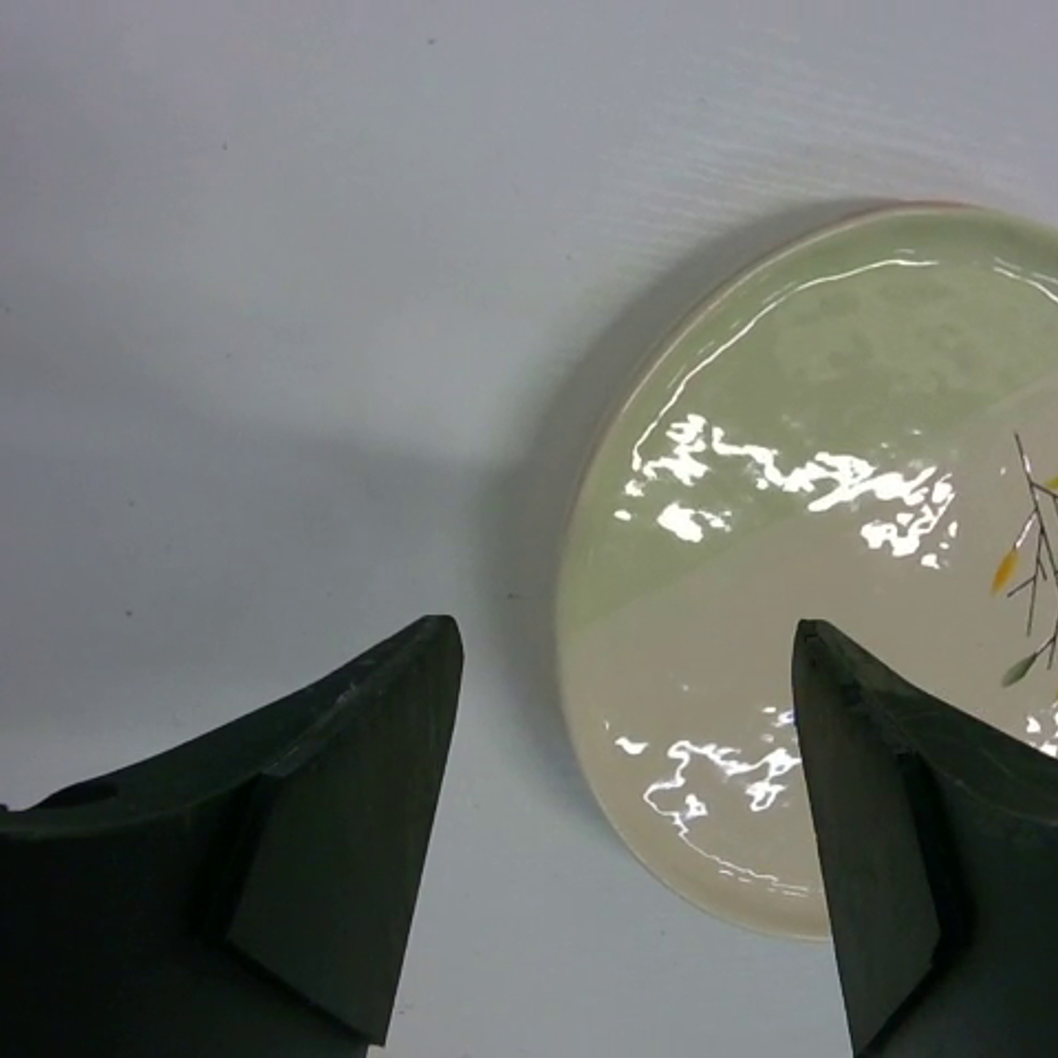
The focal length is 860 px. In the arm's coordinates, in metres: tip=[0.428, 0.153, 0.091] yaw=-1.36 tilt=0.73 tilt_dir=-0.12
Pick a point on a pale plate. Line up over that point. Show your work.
Pale plate: pixel (931, 408)
Going straight down, the gripper lands at: (560, 556)
Error right in the picture ≈ 0.102 m
Error up in the picture ≈ 0.033 m
Picture right, in the arm's axes = (cos(yaw), sin(yaw)) = (cos(-1.36), sin(-1.36)) = (0.209, -0.978)
Picture up, in the arm's axes = (-sin(yaw), cos(yaw)) = (0.978, 0.209)
Move = error right * picture right + error up * picture up = 0.102 * (0.209, -0.978) + 0.033 * (0.978, 0.209) = (0.054, -0.093) m
New position = tip + move = (0.428, 0.153) + (0.054, -0.093) = (0.482, 0.060) m
Distance to move = sqrt(0.054^2 + (-0.093)^2) = 0.108 m
Already lined up (within 0.02 m)? 0.108 >= 0.02, so no
